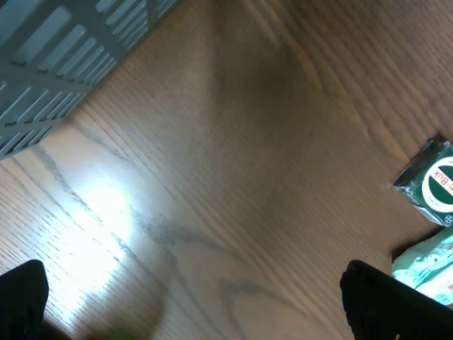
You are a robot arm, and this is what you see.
<question>After going 10 centimetres forward, am I still short of the dark packet @ (x=440, y=182)? (Y/N)</question>
<answer>Y</answer>
<question>After going 30 centimetres forward, am I still short of the mint packet @ (x=444, y=260)? (Y/N)</question>
<answer>N</answer>
<question>Sideways move to line up with the dark packet @ (x=440, y=182), please. Roughly is fine.</question>
<answer>24 centimetres to the right</answer>
<question>Does the mint packet @ (x=444, y=260) sit on the left-hand side of the gripper in this picture? (Y/N)</question>
<answer>N</answer>
